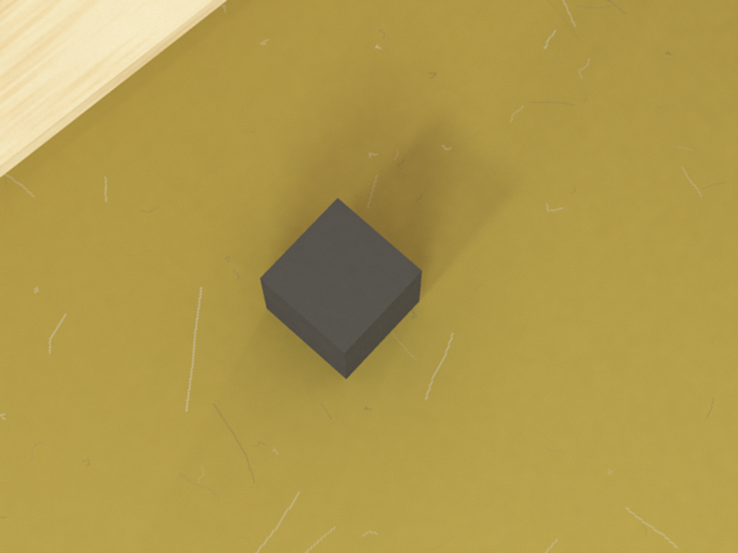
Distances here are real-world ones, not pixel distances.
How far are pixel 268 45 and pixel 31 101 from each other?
6.2 centimetres

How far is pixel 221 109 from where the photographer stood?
0.473 m

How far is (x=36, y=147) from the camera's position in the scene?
470mm

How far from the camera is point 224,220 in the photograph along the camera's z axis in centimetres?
46.5

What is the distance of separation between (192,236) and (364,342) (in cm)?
5.6

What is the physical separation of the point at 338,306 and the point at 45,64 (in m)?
0.105

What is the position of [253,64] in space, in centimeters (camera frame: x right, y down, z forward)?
(-3.0, -5.5, 47.6)

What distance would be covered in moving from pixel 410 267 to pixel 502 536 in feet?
0.226

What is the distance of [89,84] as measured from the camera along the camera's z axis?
0.469m

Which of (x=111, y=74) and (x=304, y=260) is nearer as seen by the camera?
(x=304, y=260)

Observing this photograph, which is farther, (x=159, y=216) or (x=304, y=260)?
(x=159, y=216)

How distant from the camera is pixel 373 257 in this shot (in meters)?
0.433

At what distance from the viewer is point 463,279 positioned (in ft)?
1.509

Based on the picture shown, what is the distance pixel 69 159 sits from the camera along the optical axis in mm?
469

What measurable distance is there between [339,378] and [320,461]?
2.1 cm

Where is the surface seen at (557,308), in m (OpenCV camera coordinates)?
(0.047, 0.008, 0.458)

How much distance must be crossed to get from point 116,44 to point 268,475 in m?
0.118

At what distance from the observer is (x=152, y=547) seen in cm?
44.2

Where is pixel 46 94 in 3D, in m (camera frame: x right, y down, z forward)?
(-0.082, -0.046, 0.468)

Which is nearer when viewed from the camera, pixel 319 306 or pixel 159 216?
pixel 319 306

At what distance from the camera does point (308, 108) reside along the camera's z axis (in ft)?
1.551
